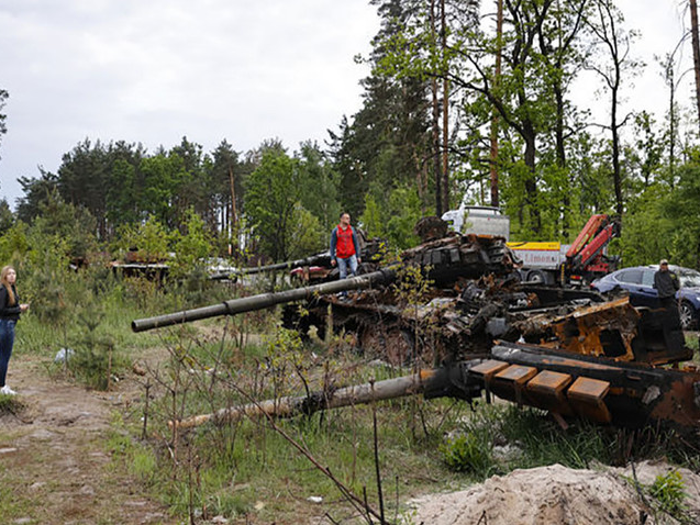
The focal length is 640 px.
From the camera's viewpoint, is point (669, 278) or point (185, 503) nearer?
point (185, 503)

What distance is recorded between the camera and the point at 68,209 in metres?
23.2

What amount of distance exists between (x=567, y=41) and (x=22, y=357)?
2197cm

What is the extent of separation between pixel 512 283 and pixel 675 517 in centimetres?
555

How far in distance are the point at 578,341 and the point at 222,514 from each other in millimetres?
4383

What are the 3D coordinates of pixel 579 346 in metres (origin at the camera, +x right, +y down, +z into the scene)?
(2.50, 0.91, 6.94)

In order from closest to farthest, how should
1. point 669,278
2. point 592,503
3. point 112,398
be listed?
point 592,503 → point 112,398 → point 669,278

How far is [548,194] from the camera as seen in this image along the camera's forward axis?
2310 centimetres

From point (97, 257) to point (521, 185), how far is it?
47.9ft

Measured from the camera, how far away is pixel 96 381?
854 cm

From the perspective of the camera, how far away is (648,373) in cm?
508

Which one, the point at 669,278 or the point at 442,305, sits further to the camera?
the point at 669,278

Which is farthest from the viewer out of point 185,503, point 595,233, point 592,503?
point 595,233

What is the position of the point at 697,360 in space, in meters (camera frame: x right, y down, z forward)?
(5.99, 1.70, 10.96)

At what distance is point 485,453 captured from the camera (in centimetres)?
539

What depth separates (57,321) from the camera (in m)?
12.7

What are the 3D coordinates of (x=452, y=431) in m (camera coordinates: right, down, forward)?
(1.03, 1.70, 6.45)

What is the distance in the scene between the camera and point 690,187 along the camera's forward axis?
21951 mm

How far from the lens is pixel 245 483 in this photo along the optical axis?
4.86 m

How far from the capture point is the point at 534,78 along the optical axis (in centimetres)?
2301

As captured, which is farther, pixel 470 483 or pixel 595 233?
pixel 595 233

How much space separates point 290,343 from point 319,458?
1.33 m

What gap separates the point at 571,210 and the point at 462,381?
63.8ft
